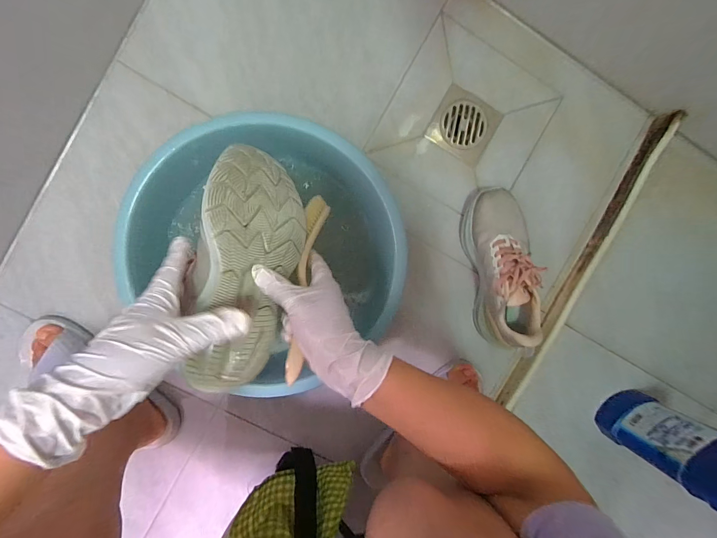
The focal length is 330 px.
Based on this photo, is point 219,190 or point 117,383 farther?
point 219,190

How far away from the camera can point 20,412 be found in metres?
0.208

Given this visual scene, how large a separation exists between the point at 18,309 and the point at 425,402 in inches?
23.45

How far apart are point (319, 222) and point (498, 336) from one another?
12.90 inches

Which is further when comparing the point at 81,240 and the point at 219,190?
the point at 81,240

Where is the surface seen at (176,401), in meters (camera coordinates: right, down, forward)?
(-0.289, 0.211, 0.529)

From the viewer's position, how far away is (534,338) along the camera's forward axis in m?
0.474

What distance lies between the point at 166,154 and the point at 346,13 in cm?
35.8

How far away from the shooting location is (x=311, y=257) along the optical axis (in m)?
0.391

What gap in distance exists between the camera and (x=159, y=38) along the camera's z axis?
49.3 centimetres

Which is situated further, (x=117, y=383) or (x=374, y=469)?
(x=374, y=469)

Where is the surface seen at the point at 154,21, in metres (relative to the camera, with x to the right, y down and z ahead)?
(-0.296, -0.361, 0.486)

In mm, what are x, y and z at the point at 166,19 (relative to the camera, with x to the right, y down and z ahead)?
(-281, -365, 488)

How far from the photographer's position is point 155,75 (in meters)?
0.501

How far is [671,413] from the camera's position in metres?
0.524

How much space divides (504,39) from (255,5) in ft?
1.285

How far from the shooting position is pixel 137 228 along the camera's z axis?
39.6 centimetres

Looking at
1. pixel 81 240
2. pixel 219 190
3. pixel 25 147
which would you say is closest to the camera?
pixel 219 190

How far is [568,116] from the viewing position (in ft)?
1.924

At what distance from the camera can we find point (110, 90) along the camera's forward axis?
0.486 metres

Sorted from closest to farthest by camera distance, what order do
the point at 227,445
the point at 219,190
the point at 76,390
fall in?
1. the point at 76,390
2. the point at 219,190
3. the point at 227,445

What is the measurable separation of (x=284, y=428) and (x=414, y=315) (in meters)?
0.291

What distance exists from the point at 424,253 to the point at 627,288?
0.662 metres
